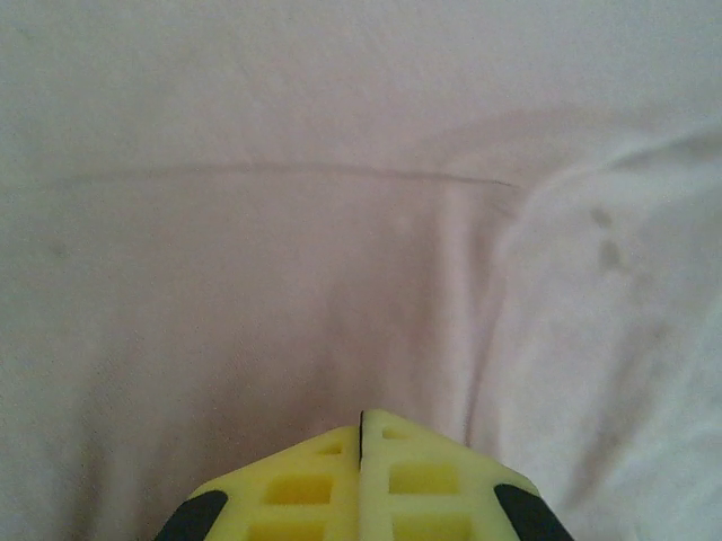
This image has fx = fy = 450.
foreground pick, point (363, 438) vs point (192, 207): Point (363, 438)
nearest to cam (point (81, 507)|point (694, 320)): Point (81, 507)
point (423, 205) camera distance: 12.9 cm
